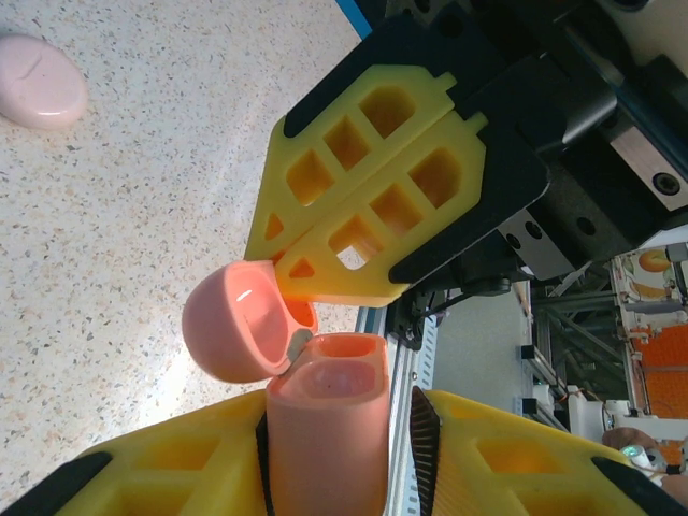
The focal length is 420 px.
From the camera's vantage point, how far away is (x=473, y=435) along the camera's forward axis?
68 millimetres

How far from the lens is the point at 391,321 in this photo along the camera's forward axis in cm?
47.5

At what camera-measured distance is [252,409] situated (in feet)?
0.25

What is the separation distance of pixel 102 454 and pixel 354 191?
0.221 ft

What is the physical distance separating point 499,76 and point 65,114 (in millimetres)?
235

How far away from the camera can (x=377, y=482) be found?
0.219ft

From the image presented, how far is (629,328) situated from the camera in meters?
2.89

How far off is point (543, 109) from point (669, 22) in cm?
3.3

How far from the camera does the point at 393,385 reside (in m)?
0.46

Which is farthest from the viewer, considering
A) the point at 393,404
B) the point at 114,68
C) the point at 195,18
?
the point at 393,404

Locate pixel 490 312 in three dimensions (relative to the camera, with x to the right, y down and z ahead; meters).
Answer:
(0.270, 0.101, 0.767)

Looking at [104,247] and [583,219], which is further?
[104,247]

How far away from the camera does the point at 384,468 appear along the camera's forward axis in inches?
2.68

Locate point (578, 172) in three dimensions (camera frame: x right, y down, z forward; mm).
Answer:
(62, -22, 110)

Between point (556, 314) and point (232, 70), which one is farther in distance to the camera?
point (556, 314)

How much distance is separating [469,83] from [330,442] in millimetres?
78

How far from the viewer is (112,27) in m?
0.28

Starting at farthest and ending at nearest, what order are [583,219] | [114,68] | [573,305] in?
[573,305] > [114,68] > [583,219]

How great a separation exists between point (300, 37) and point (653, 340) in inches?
130.74

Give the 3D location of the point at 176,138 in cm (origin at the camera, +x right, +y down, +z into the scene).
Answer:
(-12.1, -8.6, 30.2)

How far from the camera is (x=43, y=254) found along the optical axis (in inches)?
8.76

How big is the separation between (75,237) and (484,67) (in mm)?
236

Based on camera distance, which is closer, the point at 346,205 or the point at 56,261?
the point at 346,205
